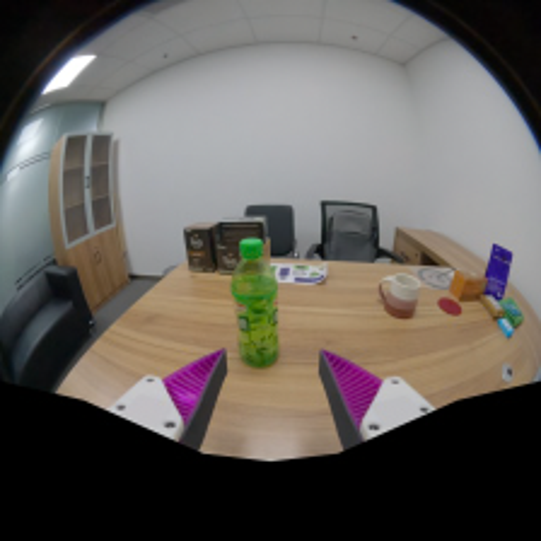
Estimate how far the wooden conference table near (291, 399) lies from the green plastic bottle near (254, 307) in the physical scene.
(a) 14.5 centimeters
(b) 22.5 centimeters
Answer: a
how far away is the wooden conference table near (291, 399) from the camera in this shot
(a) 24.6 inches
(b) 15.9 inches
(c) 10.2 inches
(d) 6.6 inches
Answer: c
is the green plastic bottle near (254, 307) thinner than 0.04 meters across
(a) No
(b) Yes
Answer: a
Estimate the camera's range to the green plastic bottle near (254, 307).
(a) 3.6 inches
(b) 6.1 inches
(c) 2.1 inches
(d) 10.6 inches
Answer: d
